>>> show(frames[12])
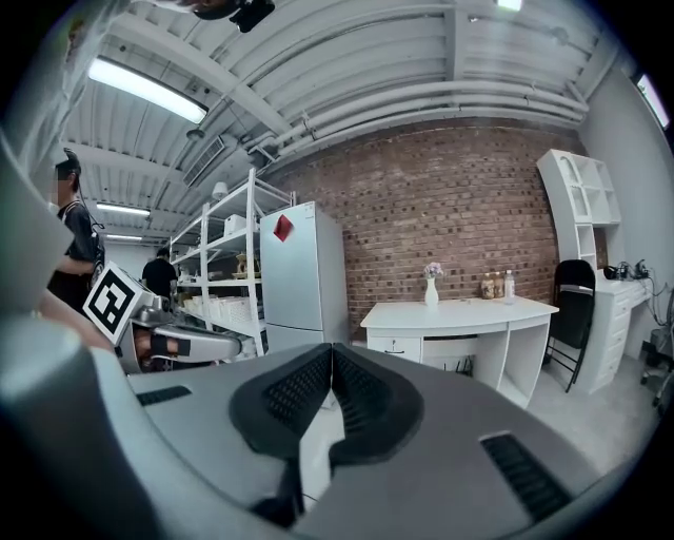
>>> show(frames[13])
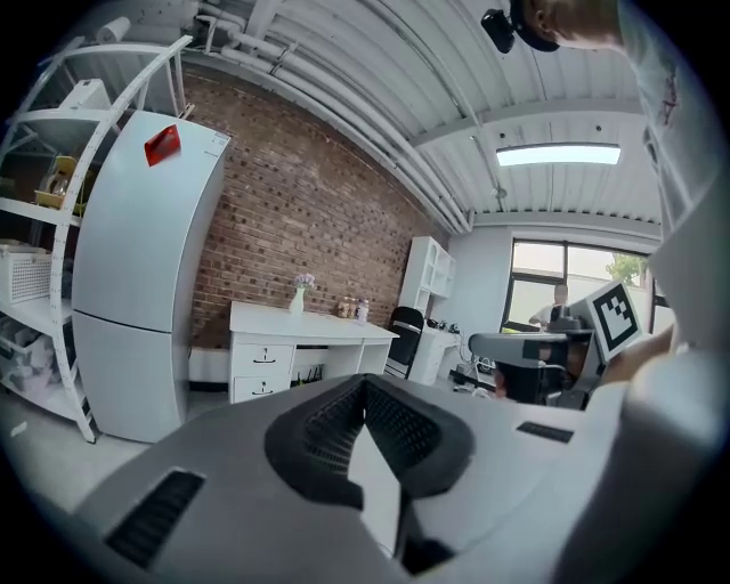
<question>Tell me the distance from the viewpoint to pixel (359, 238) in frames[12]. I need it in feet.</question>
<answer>about 4.9 ft</answer>
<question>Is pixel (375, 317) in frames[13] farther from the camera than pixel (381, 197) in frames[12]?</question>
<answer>yes</answer>
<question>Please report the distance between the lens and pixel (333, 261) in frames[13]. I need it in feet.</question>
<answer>about 5.1 ft</answer>
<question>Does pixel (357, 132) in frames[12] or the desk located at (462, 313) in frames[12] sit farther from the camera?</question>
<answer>pixel (357, 132) in frames[12]</answer>
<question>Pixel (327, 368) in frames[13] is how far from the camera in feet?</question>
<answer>about 4.9 ft</answer>
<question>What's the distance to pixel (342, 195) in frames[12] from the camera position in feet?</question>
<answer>about 5.1 ft</answer>
